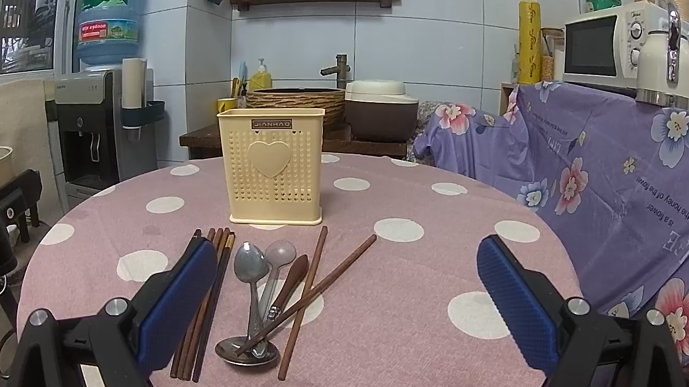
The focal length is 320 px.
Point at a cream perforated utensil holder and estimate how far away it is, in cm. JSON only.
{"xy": [273, 167], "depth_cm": 42.1}
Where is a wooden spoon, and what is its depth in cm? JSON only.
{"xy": [294, 275], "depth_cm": 31.0}
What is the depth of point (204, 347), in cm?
20.5
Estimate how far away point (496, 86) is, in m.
1.389
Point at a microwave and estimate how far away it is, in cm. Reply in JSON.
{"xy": [604, 44], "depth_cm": 71.5}
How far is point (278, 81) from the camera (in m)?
1.464
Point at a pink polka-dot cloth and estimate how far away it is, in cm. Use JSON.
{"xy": [399, 332], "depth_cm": 23.9}
